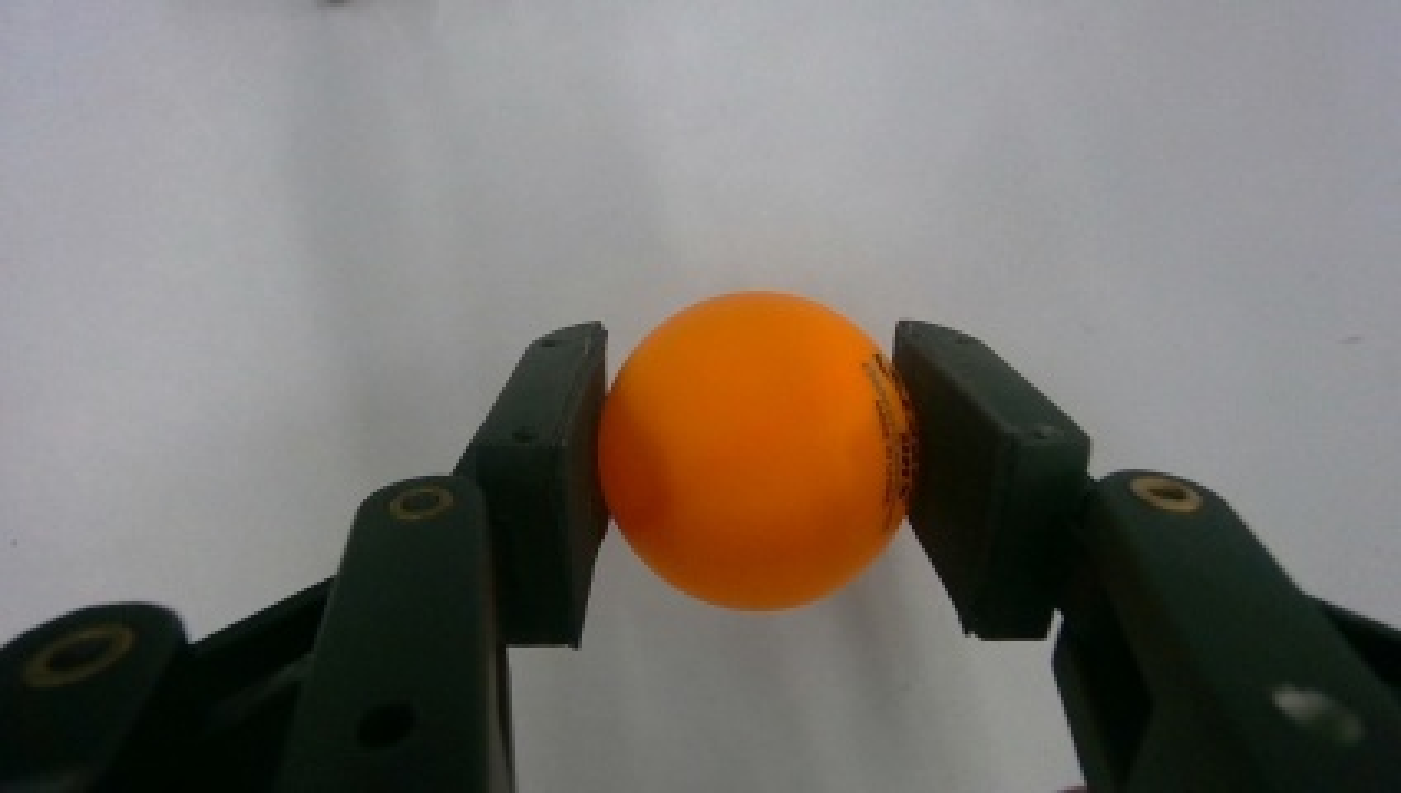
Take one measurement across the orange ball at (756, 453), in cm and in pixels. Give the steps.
Physical size ≈ 4.0 cm
Opposite edges: (756, 295), (756, 606)
Size in pixels = 606 − 295 = 311 px
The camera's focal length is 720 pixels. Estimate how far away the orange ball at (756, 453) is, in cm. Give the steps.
Distance = focal length × physical size ÷ size in pixels = 720 × 4.0 ÷ 311 = 9.3 cm
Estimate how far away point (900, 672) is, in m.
0.131
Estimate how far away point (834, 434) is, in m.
0.085
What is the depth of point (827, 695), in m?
0.132
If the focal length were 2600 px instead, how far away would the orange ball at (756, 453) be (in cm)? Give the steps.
Distance = focal length × physical size ÷ size in pixels = 2600 × 4.0 ÷ 311 = 33.4 cm
